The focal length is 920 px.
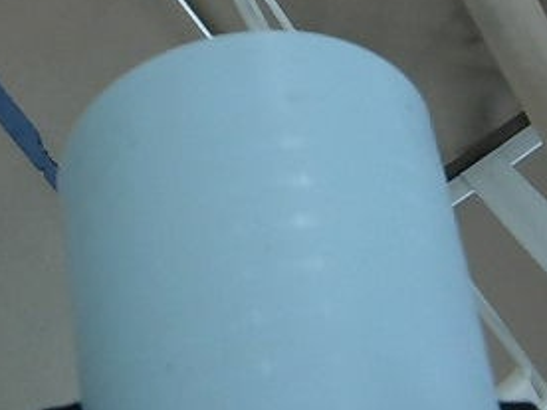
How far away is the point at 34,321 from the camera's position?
0.415 metres

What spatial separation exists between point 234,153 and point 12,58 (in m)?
0.240

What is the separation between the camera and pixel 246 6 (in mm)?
351

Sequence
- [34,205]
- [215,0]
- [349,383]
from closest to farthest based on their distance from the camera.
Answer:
[349,383]
[215,0]
[34,205]

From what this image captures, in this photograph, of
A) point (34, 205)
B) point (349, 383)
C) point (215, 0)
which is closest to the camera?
point (349, 383)

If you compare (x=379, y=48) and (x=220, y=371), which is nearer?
(x=220, y=371)

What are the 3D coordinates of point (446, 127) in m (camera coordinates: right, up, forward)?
(0.078, 0.035, 0.421)

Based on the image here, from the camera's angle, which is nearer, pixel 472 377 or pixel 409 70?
pixel 472 377

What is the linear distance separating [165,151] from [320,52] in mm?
29

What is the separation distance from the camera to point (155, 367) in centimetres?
12.6

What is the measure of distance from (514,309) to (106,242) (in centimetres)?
38.5

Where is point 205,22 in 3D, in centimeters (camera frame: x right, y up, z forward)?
(-2.7, 7.2, 36.0)

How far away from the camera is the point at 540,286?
1.596 feet

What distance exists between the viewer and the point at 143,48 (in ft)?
1.183

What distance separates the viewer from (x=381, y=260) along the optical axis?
0.433 ft

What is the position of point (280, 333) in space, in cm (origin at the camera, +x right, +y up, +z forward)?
(0.1, -1.7, 12.4)

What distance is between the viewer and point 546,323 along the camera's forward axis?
50.3 centimetres

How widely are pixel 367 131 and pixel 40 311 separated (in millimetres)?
303

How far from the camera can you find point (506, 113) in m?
0.426

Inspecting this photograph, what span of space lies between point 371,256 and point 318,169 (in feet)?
0.048

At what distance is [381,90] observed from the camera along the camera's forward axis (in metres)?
0.148

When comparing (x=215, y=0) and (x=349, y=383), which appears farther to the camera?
(x=215, y=0)
